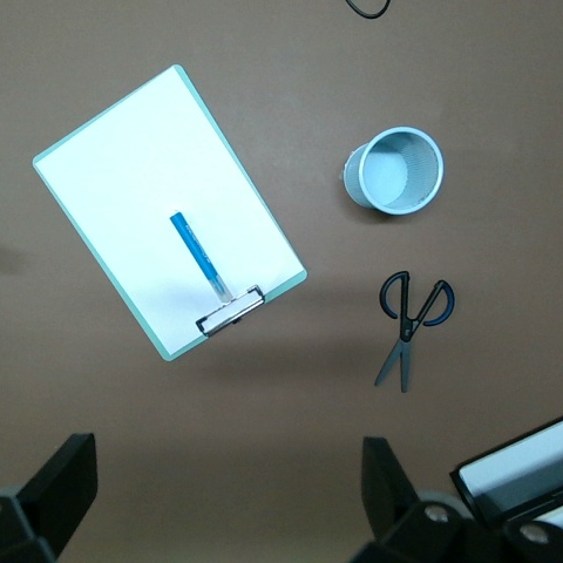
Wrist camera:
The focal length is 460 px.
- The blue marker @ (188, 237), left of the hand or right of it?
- Left
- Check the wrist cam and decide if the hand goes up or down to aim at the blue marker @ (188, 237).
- Up
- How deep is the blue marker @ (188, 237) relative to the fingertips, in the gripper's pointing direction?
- About 41.4 cm
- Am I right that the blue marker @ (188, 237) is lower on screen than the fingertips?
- No
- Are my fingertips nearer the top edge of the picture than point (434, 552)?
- Yes
